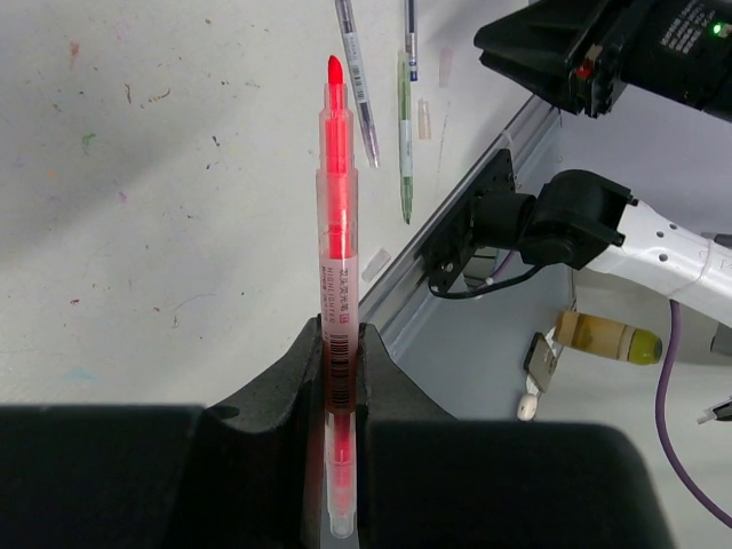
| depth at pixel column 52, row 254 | 8in |
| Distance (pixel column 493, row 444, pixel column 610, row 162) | 30in |
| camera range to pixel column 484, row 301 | 24in |
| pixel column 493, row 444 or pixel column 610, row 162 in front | pixel column 493, row 444 |
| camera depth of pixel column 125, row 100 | 9in |
